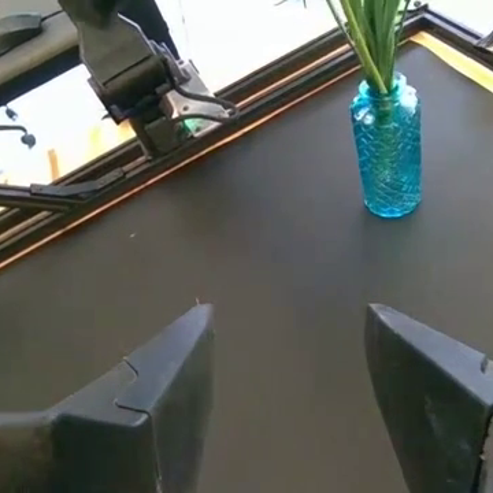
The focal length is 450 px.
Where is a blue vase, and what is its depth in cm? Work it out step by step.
Position in the image: (384, 111)
Edges: (356, 147), (419, 145)
Span in the image = √((419 - 356)² + (147 - 145)²) = 63 px
Physical span ≈ 5.1 cm
Distance = focal length × physical span / span in the image = 450 × 5.1 / 63 = 36.4 cm
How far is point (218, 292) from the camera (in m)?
0.432
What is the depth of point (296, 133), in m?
0.531
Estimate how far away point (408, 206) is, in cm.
41.3
